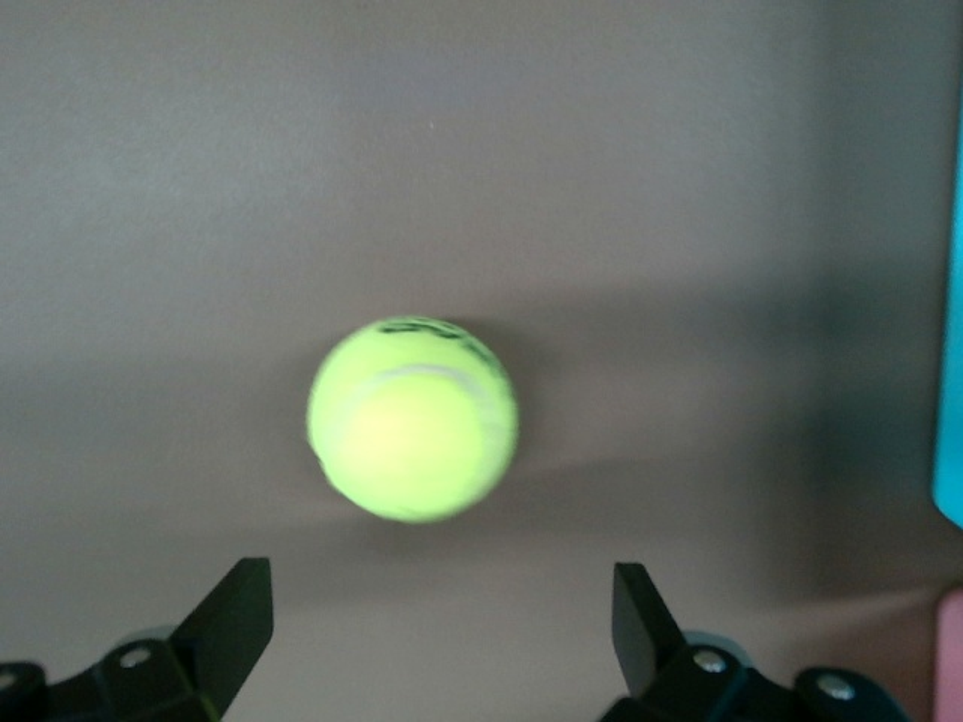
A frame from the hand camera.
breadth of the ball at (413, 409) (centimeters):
6.6
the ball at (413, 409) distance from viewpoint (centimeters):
17.3
